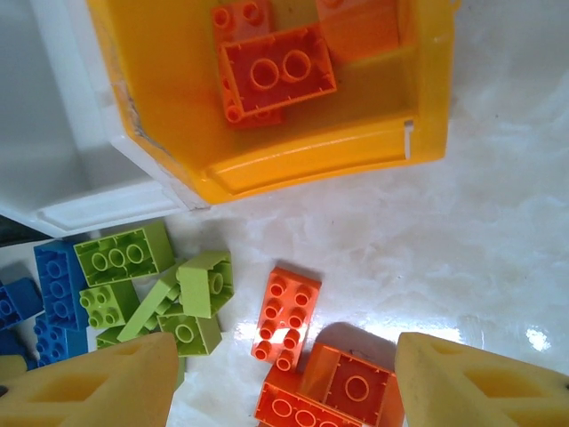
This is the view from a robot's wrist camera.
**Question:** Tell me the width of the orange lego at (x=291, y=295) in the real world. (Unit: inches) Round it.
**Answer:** roughly 1 inch

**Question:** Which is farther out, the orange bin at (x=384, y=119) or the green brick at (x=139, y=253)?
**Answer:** the green brick

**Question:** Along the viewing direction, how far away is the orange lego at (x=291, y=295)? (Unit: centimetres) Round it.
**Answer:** roughly 21 centimetres

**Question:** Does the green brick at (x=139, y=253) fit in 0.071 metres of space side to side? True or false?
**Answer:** true

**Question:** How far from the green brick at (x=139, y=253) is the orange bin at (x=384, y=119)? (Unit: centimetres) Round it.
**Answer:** roughly 18 centimetres

